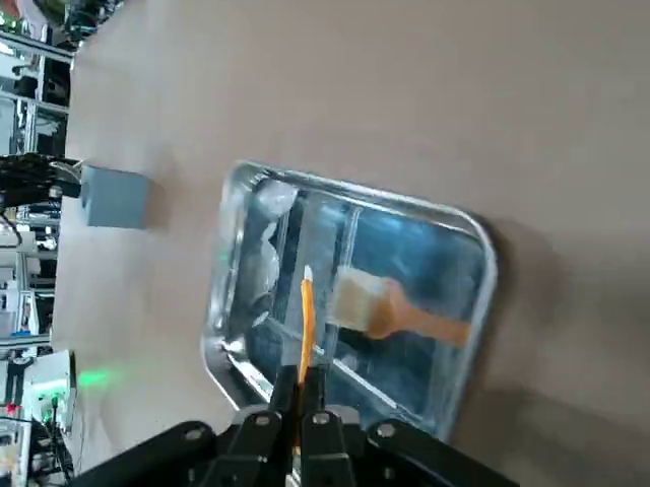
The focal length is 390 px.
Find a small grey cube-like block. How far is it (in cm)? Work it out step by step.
Location: (114, 195)
Edge pixels: (109, 227), (116, 170)
Span in the image = √((116 - 109)² + (227 - 170)²) = 57 px
True span ≈ 9.0 cm
Depth = focal length × true span / span in the image = 390 × 9.0 / 57 = 61.6 cm
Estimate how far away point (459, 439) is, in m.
0.196
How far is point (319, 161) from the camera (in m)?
0.296
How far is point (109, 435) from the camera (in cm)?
77.0
